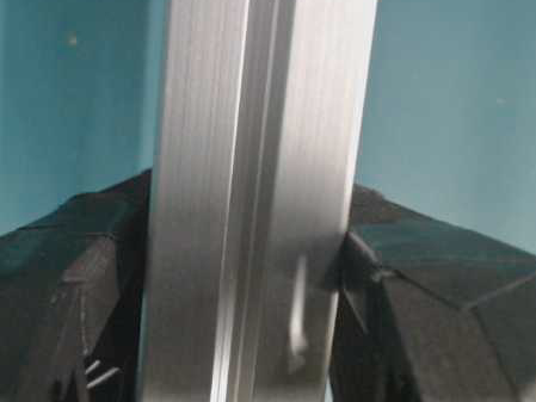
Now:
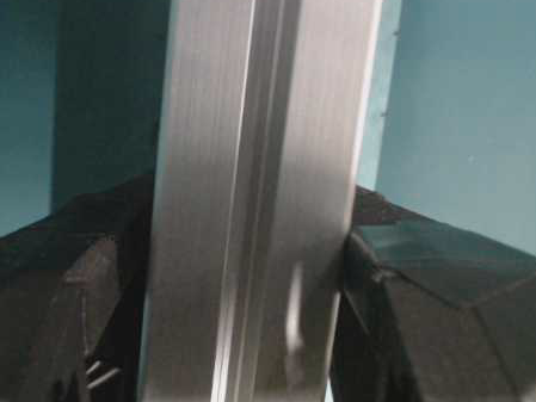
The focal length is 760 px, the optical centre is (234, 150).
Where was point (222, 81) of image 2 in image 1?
moved
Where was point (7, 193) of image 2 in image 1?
[112, 87]
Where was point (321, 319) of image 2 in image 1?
moved
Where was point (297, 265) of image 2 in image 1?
moved
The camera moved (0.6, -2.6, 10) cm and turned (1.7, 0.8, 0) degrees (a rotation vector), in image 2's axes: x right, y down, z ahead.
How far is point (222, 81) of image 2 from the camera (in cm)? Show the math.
Same point in image 1: it moved, so can't triangulate
Depth ≈ 11.0 cm
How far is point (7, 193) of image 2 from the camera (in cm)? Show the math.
Same point in image 1: (112, 87)
Lens distortion: small
Without the rotation = (112, 87) rotated by (-1.7, -0.8, 0) degrees = (101, 110)
Shift in x = 101 - 7 = 94 px
Pixels from centre = 101 - 234 = -133 px
Depth = (focal length × move right - pixels from centre × move ahead) / shift = (760 × 0.6 - (-133) × 10) / 94 = (456 - (-1330)) / 94 = 1786 / 94 = 19.0 cm
